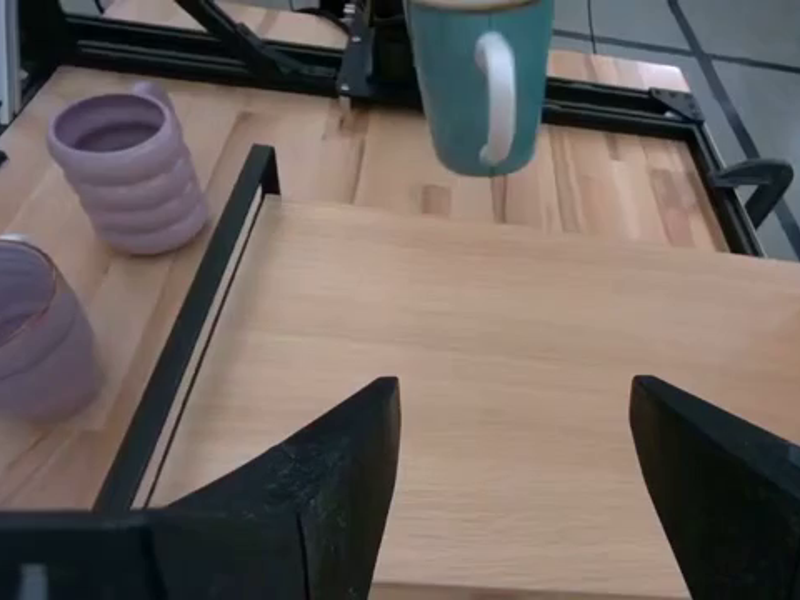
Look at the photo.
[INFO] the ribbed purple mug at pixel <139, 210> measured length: 12.6 centimeters
